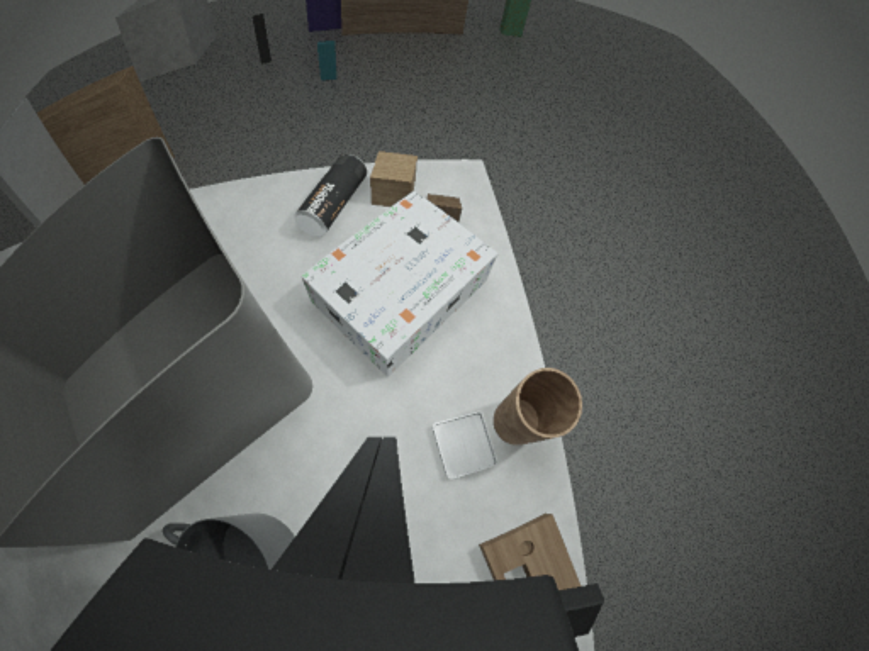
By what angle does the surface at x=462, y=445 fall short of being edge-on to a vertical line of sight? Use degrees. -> 90
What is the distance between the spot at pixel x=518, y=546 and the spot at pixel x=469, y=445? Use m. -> 0.130
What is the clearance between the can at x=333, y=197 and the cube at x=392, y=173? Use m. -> 0.016
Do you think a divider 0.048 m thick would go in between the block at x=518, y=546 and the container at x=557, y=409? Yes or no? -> yes
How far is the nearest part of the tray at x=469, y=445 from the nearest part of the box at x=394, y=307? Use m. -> 0.077
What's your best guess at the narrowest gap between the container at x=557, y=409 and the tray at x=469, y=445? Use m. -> 0.010
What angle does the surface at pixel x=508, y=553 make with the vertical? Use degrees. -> 90
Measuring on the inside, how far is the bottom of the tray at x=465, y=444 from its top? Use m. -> 0.009
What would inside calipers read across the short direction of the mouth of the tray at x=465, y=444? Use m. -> 0.056
